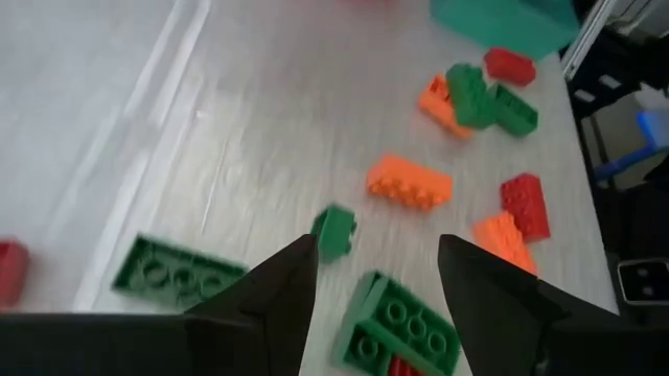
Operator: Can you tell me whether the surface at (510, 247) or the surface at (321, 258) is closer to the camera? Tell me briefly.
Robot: That would be the surface at (321, 258).
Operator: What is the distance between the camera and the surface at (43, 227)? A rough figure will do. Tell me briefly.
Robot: Its depth is about 19 cm.
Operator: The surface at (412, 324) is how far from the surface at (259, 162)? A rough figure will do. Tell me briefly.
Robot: My estimate is 16 cm.
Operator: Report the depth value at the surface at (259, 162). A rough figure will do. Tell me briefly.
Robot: The camera is 26 cm from the surface at (259, 162).
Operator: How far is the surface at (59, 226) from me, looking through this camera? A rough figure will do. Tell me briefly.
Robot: I'd say 19 cm.
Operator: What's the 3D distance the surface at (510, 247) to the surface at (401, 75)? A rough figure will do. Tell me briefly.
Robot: That's roughly 20 cm.
